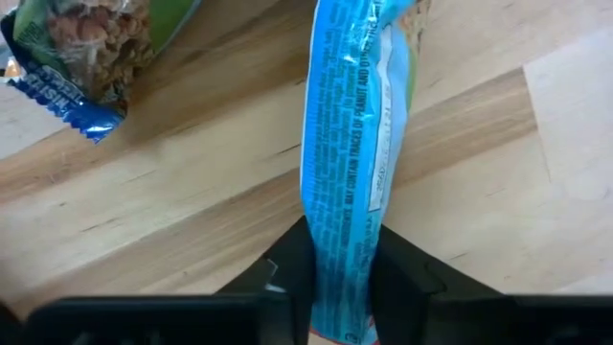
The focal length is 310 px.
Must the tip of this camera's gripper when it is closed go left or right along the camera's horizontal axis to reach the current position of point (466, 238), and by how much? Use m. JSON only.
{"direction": "right", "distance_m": 0.048}

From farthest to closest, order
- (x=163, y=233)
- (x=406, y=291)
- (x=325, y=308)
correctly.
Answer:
(x=163, y=233) → (x=325, y=308) → (x=406, y=291)

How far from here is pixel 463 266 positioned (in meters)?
0.12

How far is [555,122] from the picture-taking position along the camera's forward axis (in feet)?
0.33

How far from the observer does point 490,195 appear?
0.355ft

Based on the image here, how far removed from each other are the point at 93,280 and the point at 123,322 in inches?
4.00

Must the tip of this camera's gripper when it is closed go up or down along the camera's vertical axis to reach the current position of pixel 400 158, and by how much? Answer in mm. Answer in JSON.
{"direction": "up", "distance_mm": 25}

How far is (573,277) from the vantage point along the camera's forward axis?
11.9cm

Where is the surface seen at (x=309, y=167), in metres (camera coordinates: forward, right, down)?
(0.079, 0.000, -0.002)

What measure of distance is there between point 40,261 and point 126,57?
0.284 feet

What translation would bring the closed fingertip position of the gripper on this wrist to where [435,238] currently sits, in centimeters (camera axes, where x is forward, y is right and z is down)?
(0.3, 3.6, 0.4)

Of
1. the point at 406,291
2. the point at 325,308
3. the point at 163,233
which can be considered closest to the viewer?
the point at 406,291

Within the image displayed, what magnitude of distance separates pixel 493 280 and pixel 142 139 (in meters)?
0.14

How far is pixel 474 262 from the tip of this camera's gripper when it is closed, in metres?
0.05

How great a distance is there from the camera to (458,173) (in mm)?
106

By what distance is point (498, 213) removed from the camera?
0.11 meters

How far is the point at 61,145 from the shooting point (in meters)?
0.10

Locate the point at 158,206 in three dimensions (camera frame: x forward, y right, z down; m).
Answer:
(0.106, -0.052, 0.011)

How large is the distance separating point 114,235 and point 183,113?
0.05 meters

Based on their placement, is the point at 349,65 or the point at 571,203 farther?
the point at 571,203

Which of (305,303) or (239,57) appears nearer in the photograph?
(305,303)

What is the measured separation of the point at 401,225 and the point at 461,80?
0.171 ft

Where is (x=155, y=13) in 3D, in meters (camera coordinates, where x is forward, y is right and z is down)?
(0.070, -0.035, -0.037)

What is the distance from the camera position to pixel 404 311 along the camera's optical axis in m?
0.06

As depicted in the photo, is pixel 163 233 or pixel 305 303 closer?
pixel 305 303

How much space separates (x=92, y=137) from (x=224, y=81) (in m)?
0.04

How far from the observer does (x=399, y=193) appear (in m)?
0.11
